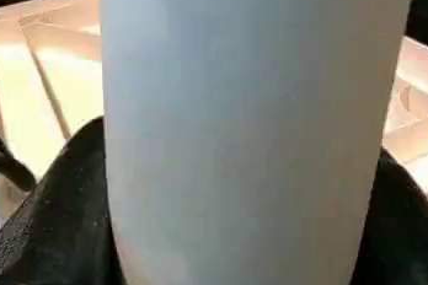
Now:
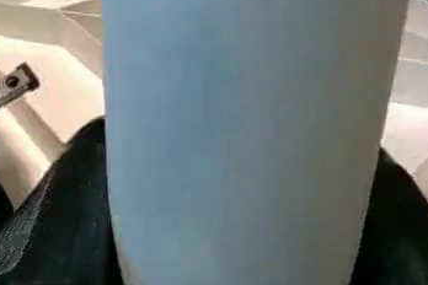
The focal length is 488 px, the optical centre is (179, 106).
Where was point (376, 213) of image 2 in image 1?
on the gripper
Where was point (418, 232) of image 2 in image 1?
on the gripper
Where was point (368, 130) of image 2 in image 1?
on the gripper
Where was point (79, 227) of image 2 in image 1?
on the gripper
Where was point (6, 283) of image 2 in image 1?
on the gripper
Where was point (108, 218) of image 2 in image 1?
on the gripper
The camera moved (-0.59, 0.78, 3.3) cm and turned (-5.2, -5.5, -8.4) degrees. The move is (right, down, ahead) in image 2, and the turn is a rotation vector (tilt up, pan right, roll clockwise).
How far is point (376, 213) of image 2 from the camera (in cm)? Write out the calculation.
Match in image 1: it moves with the camera, so can't triangulate
Estimated depth ≈ 6.8 cm
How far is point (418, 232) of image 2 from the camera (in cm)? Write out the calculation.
Match in image 1: it moves with the camera, so can't triangulate
Estimated depth ≈ 6.3 cm
